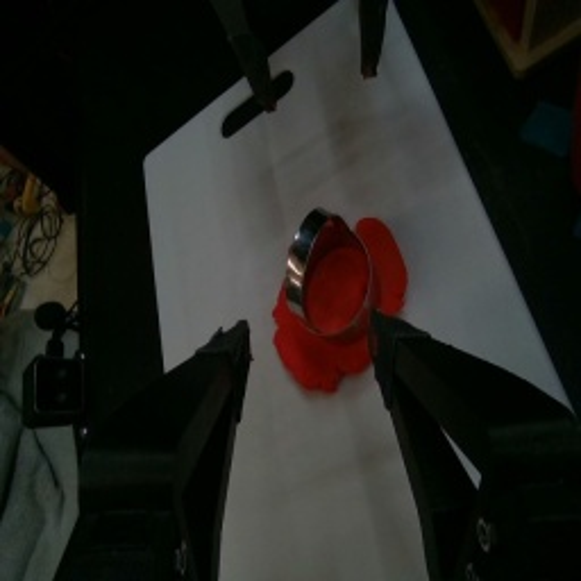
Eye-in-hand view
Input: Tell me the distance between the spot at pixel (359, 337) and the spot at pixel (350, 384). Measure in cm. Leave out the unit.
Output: 2.8
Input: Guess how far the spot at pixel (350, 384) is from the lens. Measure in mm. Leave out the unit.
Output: 259
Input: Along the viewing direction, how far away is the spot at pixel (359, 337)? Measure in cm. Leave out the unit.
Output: 25.4
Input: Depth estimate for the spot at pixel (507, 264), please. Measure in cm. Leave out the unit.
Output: 23.7
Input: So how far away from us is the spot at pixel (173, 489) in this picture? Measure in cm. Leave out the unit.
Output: 7.0
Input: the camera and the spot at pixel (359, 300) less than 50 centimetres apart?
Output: yep
